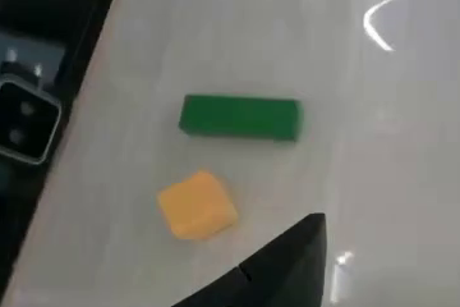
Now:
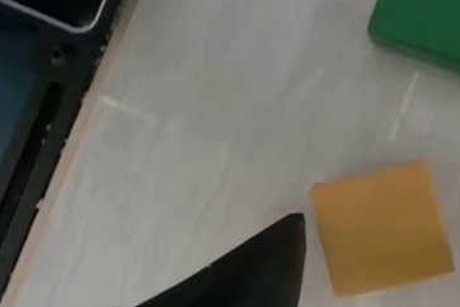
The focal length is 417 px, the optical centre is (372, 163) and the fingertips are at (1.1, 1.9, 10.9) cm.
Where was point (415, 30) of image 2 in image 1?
[200, 121]
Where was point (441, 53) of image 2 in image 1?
[213, 128]
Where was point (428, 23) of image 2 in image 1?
[205, 118]
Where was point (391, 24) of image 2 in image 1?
[192, 123]
